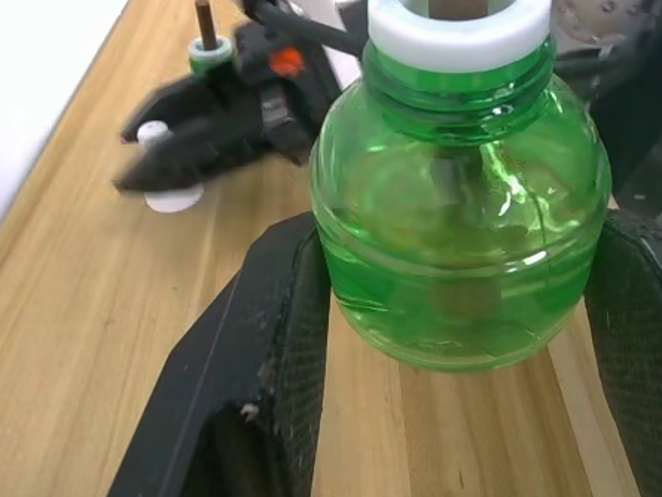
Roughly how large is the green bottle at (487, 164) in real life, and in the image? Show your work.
Real size ≈ 4.1 cm
Opposite edges: (311, 167), (606, 162)
Apparent size = √((606 − 311)² + (167 − 162)²) = 295 px
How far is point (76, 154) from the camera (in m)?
0.308
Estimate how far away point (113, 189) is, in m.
0.288
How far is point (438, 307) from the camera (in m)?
0.078
